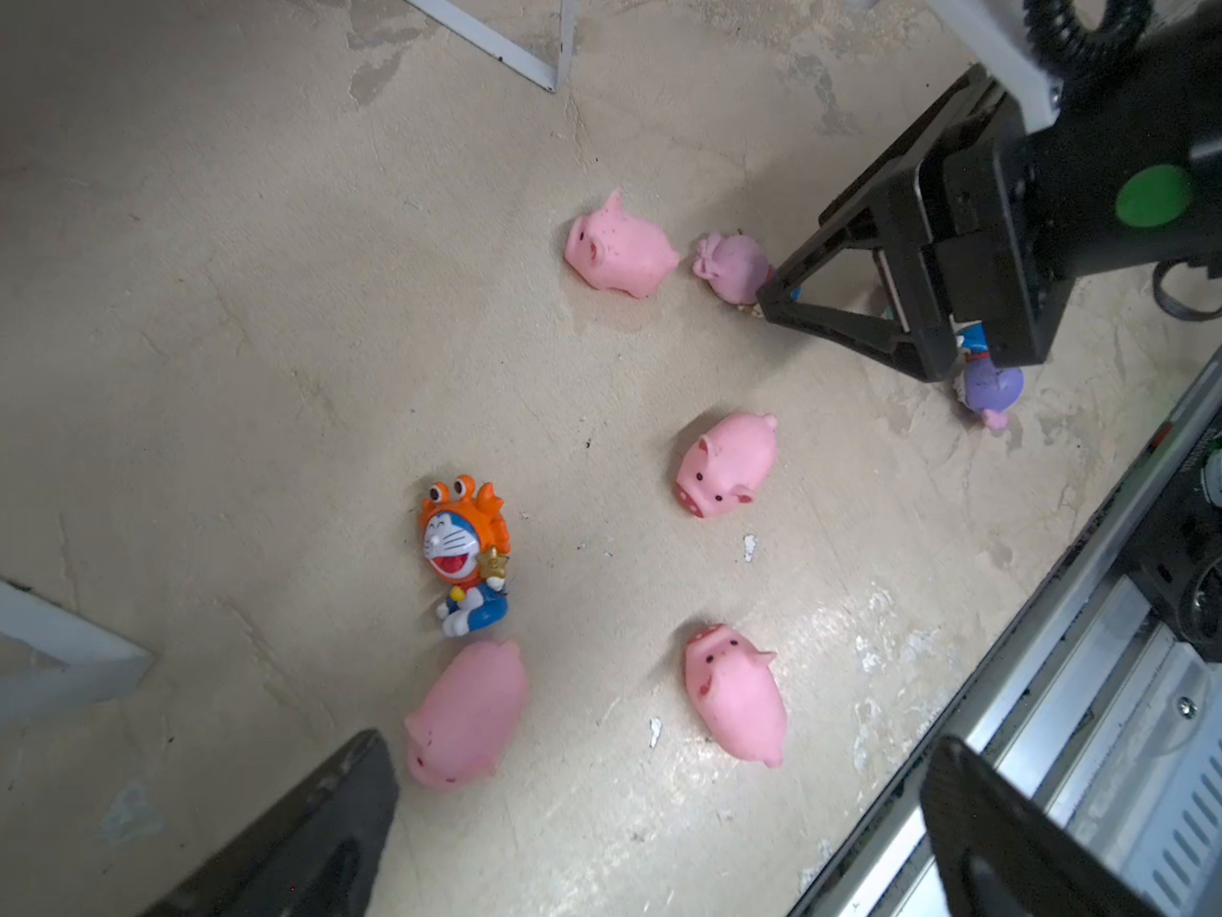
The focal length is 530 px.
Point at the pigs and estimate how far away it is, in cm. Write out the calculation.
Position in the image: (725, 468)
Opposite edges: (696, 516), (755, 414)
Span in pixels = √((755 - 696)² + (516 - 414)²) = 118 px
Real span ≈ 4.7 cm
Depth = focal length · real span / span in pixels = 530 · 4.7 / 118 = 21.1 cm
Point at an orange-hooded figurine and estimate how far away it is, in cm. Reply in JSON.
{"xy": [465, 554], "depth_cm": 18.6}
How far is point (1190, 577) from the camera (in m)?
0.286
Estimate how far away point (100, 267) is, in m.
0.200
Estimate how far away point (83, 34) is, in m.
0.219
